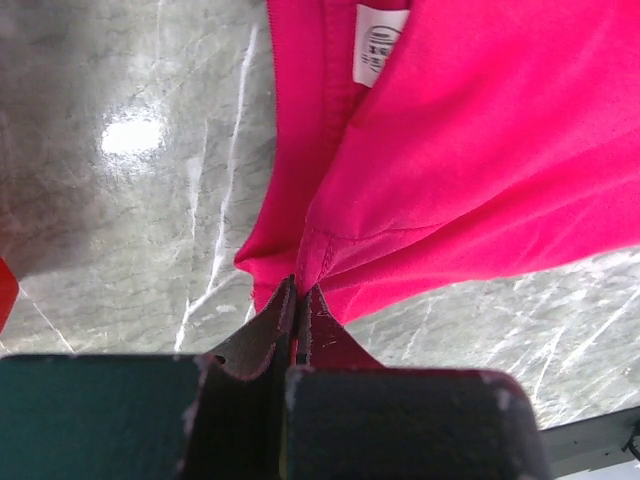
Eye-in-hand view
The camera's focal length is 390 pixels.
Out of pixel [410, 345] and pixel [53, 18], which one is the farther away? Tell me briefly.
Pixel [410, 345], it's more distant.

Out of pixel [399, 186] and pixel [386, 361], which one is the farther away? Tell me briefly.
Pixel [386, 361], it's more distant.

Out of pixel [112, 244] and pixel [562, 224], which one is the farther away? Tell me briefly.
Pixel [562, 224], it's more distant.

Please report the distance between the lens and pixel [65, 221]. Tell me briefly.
Estimated at 5.8 inches.

